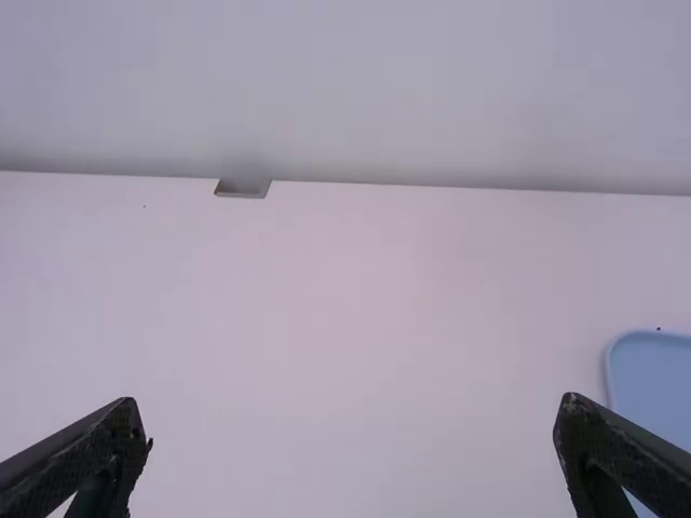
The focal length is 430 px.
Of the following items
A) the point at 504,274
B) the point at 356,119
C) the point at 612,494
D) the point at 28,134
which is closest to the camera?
the point at 612,494

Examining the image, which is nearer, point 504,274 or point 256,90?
point 504,274

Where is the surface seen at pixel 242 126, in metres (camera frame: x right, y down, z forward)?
(-0.118, -0.155, 0.477)

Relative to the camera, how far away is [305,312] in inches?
15.07

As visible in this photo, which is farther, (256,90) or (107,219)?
(107,219)

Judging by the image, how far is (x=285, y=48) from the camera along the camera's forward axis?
0.400 m

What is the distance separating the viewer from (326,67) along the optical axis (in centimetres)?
41.0

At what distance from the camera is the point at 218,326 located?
382 millimetres

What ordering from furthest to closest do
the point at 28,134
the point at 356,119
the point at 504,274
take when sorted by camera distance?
the point at 28,134
the point at 356,119
the point at 504,274

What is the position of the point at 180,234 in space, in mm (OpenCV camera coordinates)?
(-180, -32, 459)

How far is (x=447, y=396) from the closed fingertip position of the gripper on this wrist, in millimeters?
250

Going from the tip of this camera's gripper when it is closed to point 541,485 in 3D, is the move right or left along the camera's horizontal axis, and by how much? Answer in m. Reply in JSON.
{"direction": "right", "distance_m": 0.130}

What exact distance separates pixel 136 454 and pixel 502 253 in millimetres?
372

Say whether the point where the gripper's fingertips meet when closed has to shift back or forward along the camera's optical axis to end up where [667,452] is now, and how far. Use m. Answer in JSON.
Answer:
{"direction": "back", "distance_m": 0.029}

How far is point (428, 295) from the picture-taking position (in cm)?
38.3

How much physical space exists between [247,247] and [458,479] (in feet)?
0.938

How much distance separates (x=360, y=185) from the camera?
19.10 inches

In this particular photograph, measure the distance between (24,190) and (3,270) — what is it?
137mm

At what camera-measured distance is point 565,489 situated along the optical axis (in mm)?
278

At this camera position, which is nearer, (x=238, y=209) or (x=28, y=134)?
(x=238, y=209)

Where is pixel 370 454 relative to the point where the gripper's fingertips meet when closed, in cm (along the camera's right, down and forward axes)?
(1.7, 10.2, 20.8)

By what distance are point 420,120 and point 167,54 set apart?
0.264 m

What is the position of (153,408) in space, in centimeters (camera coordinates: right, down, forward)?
(-15.6, 11.6, 33.9)

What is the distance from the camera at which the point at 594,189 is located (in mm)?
468

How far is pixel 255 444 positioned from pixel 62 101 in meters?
0.452

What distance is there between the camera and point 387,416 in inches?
12.56

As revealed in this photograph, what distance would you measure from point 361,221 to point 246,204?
13.4 centimetres
